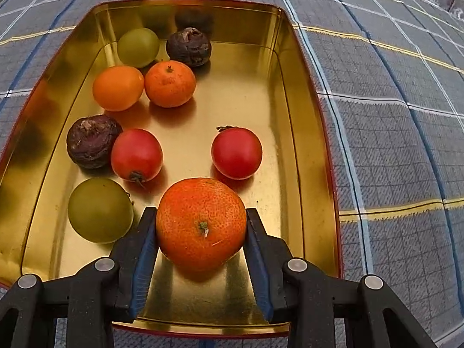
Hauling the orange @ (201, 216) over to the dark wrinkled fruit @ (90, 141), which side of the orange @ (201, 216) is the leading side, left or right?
Left.
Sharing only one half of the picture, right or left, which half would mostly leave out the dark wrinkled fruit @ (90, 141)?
Right.
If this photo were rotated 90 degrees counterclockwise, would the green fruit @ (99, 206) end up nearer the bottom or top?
Bottom.
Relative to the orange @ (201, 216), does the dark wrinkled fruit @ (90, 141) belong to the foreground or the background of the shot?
The background.
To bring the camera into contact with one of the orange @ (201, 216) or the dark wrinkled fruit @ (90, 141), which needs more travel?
The dark wrinkled fruit.
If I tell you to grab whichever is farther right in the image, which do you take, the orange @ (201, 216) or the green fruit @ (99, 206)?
The orange.
